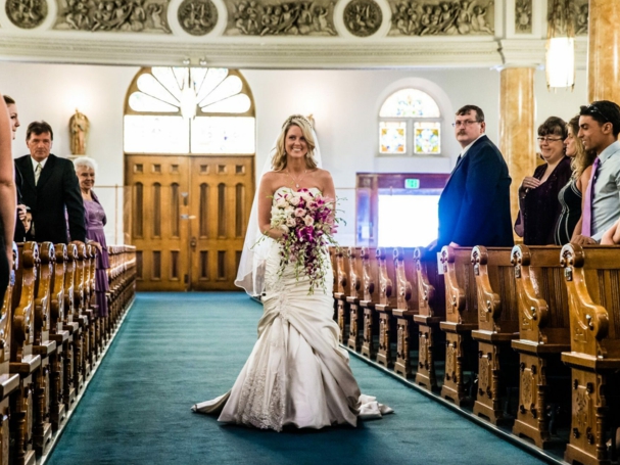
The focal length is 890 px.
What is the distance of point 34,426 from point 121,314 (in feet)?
25.8

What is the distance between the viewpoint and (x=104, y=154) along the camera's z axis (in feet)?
61.0

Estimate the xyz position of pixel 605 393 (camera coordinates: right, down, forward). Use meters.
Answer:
(1.25, 0.68, 3.78)

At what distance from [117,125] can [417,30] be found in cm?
776

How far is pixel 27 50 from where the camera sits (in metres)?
12.9

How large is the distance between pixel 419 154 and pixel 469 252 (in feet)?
45.1

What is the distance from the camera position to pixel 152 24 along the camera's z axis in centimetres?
1312

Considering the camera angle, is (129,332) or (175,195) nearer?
(129,332)

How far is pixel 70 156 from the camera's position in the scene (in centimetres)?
1808

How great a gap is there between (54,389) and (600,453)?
2.75 m

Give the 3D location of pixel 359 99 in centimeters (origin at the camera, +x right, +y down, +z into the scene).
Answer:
(104, -282, 1893)

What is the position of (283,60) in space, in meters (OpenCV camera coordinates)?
(-0.40, -2.57, 13.32)

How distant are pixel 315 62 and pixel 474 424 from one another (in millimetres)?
9169

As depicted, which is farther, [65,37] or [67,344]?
[65,37]

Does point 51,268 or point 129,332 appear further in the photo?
point 129,332

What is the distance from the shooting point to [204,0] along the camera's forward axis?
13180mm

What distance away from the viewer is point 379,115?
62.8 feet

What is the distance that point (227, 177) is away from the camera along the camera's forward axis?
19233mm

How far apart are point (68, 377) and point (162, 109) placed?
14.1 meters

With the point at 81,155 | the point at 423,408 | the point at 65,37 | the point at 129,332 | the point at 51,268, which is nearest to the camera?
the point at 51,268

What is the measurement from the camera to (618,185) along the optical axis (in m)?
4.61

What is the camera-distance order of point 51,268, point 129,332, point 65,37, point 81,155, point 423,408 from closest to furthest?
point 51,268
point 423,408
point 129,332
point 65,37
point 81,155

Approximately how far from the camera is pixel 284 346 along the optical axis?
196 inches
